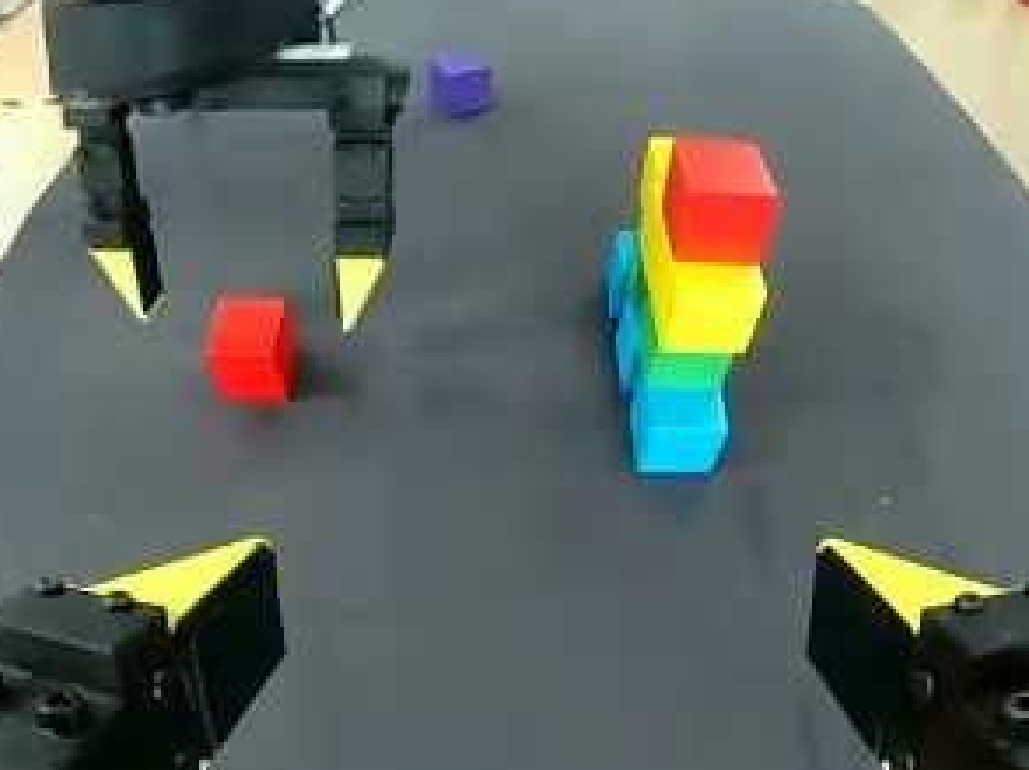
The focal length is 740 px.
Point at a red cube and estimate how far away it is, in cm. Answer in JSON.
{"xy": [250, 344], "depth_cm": 27.0}
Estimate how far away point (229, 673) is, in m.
0.083
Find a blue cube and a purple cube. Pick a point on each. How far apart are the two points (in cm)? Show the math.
Blue cube: pixel (677, 425), depth ≈ 26.9 cm
Purple cube: pixel (460, 75), depth ≈ 44.1 cm
Offset in the image plane ≈ 21.3 cm
Depth offset = 44.1 - 26.9 = 17.2 cm
Total distance = √(offset in the image plane² + depth offset²) = √(21.3² + 17.2²) = 27.4 cm
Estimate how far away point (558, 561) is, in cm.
25.3
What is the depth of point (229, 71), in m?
0.175
